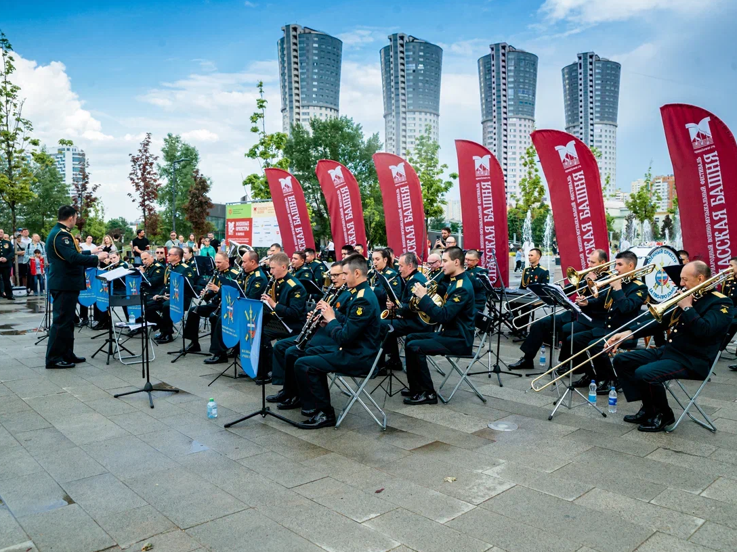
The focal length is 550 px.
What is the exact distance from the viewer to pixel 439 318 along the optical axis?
615cm

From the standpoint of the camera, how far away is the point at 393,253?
13.7 m

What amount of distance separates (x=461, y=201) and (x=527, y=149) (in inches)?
758

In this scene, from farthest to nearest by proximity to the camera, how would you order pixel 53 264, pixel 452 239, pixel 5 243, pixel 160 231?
pixel 160 231
pixel 5 243
pixel 452 239
pixel 53 264

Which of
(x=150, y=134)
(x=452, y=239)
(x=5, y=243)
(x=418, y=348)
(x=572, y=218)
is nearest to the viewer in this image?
(x=418, y=348)

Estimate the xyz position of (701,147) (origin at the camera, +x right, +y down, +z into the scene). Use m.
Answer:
(4.89, -1.89, 8.16)

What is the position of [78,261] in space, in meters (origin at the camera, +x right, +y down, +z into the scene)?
(-4.20, -0.21, 7.87)

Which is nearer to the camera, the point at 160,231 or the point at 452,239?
the point at 452,239

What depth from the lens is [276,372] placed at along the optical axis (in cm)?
632

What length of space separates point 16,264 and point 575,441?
1945 centimetres

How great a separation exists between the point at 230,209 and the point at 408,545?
2095 cm

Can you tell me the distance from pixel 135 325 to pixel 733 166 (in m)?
9.37

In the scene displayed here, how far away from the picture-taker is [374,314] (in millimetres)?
5484

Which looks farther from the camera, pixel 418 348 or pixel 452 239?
pixel 452 239

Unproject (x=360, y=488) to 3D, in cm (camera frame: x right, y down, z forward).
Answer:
(-6, 160, 413)

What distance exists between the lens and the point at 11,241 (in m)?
16.6

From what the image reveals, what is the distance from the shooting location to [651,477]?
4368 mm

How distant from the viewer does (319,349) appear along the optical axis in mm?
5892

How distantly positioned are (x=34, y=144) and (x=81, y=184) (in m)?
21.3

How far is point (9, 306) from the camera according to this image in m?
15.2

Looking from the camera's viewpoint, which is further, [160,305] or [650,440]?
[160,305]

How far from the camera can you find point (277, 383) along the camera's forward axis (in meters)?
6.25

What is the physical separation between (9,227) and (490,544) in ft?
191
